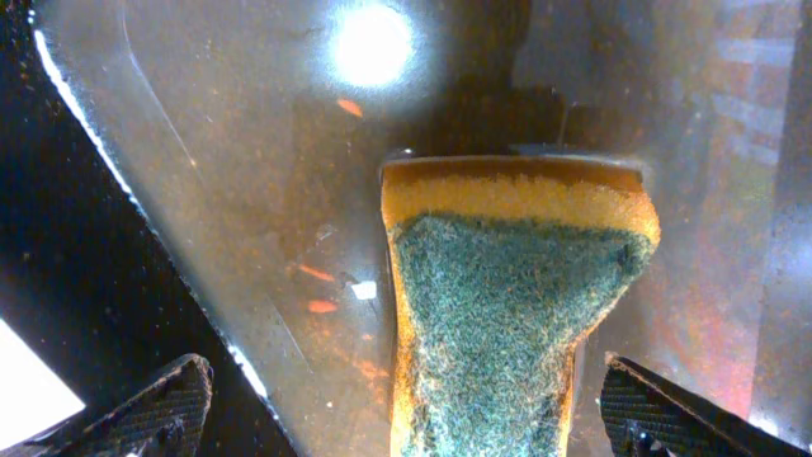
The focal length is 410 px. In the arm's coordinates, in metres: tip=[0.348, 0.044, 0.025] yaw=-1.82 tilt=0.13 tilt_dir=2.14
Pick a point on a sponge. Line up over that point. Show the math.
Sponge: pixel (523, 235)
Going straight down, the gripper lands at: (403, 362)
Gap right in the image ≈ 0.024 m
Gap up in the image ≈ 0.037 m
Image right, in the arm's axes = (cos(yaw), sin(yaw)) = (cos(-1.82), sin(-1.82)) = (-0.247, -0.969)
Image up, in the arm's axes = (-sin(yaw), cos(yaw)) = (0.969, -0.247)
Move = gap right × image right + gap up × image up = 0.024 × (-0.247, -0.969) + 0.037 × (0.969, -0.247) = (0.030, -0.032) m
Goal = tip + move = (0.348, 0.044) + (0.030, -0.032) = (0.378, 0.012) m
Distance to move = √(0.030² + (-0.032)²) = 0.044 m
Lined up before moving (within 0.02 m)? 0.044 ≥ 0.02, so no
